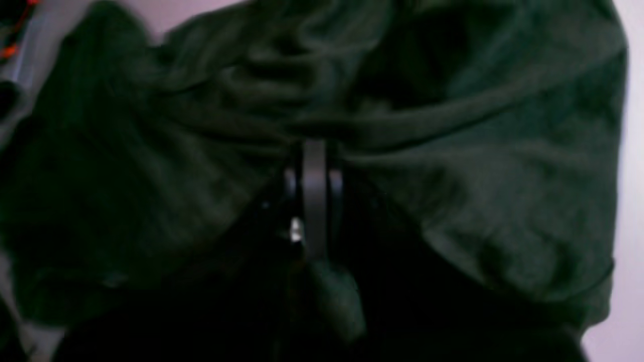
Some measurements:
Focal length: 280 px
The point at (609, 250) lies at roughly 11.5 centimeters from the camera.
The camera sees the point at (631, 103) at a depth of 11.9 centimeters.
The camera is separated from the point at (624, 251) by 11.3 centimeters.
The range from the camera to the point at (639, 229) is 11.2 centimeters.
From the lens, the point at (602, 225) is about 11.6 centimeters away.
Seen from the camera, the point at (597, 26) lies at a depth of 12.6 centimeters.
